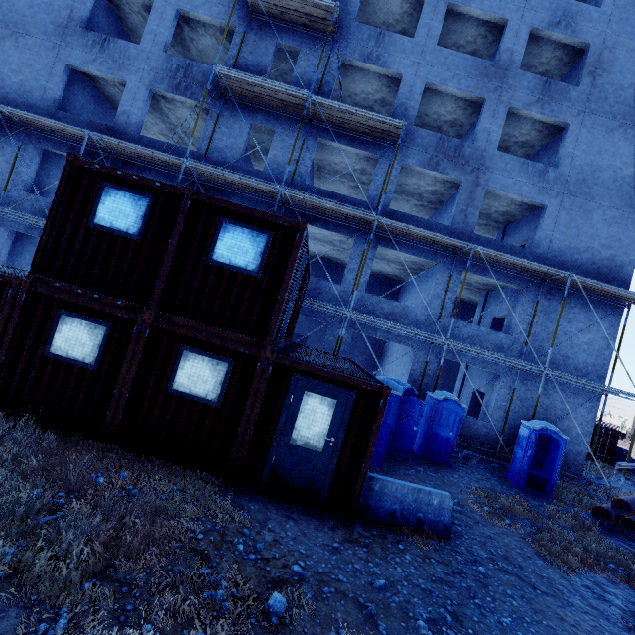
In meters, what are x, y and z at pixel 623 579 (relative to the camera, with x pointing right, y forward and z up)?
(6.55, 6.79, -5.61)

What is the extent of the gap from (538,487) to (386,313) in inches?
331

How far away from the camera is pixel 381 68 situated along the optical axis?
1472 cm

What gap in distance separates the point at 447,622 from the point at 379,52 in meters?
19.4

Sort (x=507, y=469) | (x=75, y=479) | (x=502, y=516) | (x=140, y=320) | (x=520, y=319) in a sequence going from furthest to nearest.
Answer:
(x=520, y=319) → (x=507, y=469) → (x=502, y=516) → (x=140, y=320) → (x=75, y=479)

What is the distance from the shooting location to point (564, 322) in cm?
1429

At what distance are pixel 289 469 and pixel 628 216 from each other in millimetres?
18592

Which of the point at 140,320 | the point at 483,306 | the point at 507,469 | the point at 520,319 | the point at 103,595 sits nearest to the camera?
the point at 103,595

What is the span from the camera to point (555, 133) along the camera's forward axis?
16031 mm

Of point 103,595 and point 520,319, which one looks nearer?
point 103,595

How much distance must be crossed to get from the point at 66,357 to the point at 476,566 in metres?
8.57

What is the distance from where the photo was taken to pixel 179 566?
12.9 ft

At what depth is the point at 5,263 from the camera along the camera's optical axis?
48.7 feet

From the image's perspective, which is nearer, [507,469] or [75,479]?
[75,479]

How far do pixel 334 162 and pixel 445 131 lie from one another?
269 inches

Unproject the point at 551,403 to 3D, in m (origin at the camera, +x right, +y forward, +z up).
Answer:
(10.41, 14.14, -3.82)

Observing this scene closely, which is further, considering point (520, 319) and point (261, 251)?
point (520, 319)

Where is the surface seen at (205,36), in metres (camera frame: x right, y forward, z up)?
(-5.77, 16.41, 14.53)

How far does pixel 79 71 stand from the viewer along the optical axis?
15.7 m

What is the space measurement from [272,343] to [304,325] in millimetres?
15914

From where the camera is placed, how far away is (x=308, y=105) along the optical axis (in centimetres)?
1355

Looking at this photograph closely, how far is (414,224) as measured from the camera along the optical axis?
1440 cm

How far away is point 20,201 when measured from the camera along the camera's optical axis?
46.1 ft
